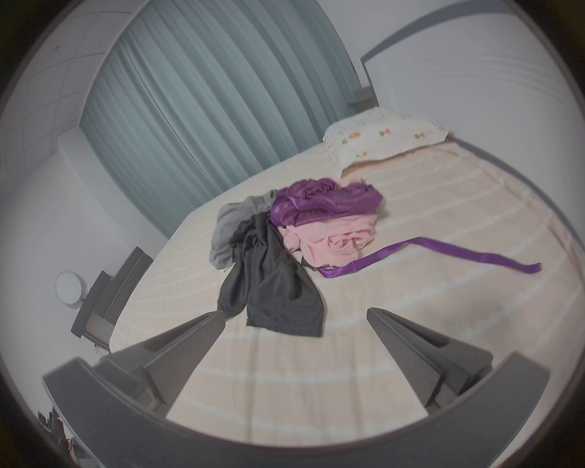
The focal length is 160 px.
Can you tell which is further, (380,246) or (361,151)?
(361,151)

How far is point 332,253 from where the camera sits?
0.912ft

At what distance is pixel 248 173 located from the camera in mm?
1531

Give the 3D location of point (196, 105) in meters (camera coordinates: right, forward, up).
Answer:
(-0.881, 1.061, 1.183)

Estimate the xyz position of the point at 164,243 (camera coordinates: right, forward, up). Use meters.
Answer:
(-2.236, 2.296, -0.164)

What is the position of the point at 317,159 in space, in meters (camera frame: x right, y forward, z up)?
(0.135, 0.787, 0.399)

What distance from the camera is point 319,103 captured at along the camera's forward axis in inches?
42.84

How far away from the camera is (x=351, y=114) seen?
114.1 centimetres

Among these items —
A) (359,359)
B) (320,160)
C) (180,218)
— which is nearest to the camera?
(359,359)

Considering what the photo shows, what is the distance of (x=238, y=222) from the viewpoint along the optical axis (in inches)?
18.56

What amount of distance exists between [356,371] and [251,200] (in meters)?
0.49

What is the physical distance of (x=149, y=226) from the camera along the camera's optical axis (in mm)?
2087

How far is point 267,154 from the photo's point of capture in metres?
1.39

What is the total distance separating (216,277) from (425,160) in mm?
743

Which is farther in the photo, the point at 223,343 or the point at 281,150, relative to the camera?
the point at 281,150

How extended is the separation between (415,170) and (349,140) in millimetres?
260

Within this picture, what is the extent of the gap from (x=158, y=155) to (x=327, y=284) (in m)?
2.19

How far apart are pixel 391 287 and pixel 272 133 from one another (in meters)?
1.47

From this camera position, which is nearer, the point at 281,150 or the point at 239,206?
the point at 239,206

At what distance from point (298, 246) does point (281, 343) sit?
202mm

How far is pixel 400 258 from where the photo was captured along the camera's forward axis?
0.765ft

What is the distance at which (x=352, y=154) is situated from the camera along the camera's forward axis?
49.1 cm

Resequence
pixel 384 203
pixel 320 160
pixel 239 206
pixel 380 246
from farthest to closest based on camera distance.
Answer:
pixel 320 160
pixel 239 206
pixel 384 203
pixel 380 246
